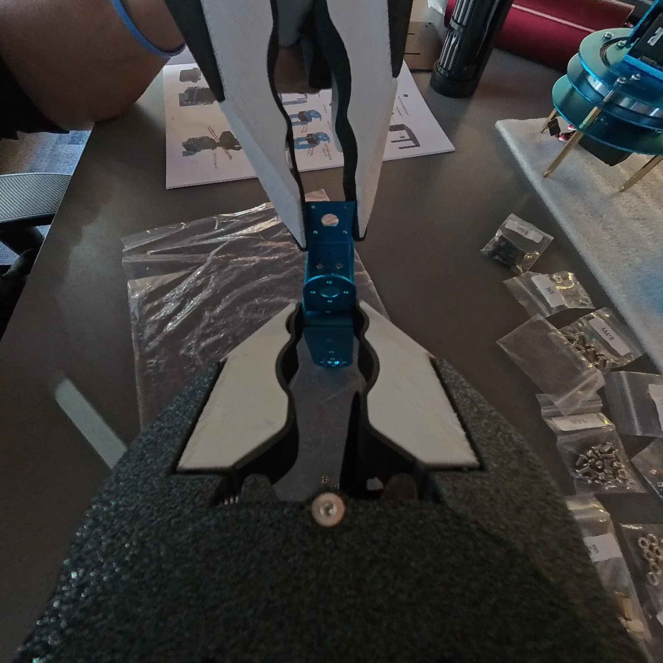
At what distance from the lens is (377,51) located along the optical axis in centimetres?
11.0

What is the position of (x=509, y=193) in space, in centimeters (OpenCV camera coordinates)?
(16.8, -13.0, 26.3)

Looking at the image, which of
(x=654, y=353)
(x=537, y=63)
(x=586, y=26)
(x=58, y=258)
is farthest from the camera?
(x=537, y=63)

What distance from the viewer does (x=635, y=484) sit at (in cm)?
16.1

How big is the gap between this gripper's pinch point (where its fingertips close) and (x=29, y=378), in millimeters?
201

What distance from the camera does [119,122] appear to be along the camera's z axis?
0.953 feet

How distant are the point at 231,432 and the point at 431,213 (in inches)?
9.89

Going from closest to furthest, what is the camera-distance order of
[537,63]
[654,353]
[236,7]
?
[236,7] < [654,353] < [537,63]

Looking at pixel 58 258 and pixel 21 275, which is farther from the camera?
pixel 21 275

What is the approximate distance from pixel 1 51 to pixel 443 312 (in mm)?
420

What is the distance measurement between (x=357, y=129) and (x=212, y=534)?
143 mm

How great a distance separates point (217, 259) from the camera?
0.222 m

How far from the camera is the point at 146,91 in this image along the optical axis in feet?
1.030

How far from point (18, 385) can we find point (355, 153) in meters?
0.245

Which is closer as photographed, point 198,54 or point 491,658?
point 491,658

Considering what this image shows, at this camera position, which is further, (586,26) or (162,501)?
(586,26)

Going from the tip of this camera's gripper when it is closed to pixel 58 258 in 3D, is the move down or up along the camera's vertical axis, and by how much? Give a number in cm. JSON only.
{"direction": "up", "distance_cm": 4.2}

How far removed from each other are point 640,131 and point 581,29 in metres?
0.223

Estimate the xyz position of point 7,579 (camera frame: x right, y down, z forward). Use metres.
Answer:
(-0.161, 0.123, 0.138)

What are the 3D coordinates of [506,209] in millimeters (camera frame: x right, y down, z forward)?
(160, -112, 255)

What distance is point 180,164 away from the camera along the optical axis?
267 millimetres

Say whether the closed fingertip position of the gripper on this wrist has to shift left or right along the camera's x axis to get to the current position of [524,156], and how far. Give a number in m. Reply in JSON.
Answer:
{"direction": "right", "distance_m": 0.195}

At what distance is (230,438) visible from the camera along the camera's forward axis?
0.068 metres

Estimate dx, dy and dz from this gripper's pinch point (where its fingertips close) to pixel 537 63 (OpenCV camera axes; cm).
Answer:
(27.2, -33.6, 21.3)

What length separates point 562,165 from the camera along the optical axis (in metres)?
0.275

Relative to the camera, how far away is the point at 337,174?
26.8 centimetres

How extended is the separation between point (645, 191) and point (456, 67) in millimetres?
229
